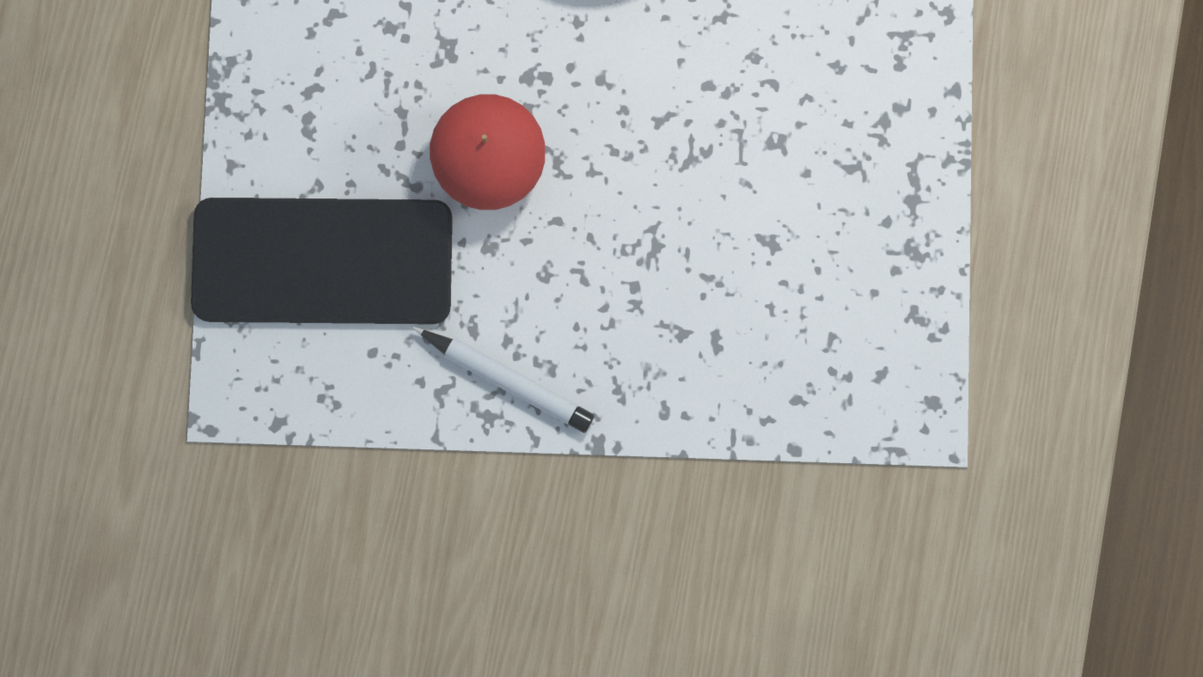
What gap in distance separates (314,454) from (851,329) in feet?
1.028

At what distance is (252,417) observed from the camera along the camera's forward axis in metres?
1.249

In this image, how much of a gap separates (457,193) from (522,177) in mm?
37

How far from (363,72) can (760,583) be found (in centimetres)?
37.1

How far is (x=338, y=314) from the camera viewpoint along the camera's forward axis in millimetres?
1249

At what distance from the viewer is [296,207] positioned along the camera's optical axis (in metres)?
1.256

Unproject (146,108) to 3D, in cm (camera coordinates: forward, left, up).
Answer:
(127.3, 26.2, 13.3)

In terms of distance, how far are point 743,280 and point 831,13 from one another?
165 millimetres

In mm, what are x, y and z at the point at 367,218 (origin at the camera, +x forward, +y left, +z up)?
(1256, 133, 68)

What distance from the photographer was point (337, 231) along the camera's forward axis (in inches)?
49.39

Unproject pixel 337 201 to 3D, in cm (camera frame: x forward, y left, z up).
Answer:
(125.7, 15.0, 7.8)

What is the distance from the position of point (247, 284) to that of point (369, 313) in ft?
0.233

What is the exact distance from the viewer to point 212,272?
1.251 metres

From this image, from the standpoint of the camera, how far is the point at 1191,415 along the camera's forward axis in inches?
82.65

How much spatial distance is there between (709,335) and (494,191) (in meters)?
0.150

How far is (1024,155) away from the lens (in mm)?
1273

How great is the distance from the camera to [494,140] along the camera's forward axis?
120.9 centimetres

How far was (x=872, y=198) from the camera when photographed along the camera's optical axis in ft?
4.158
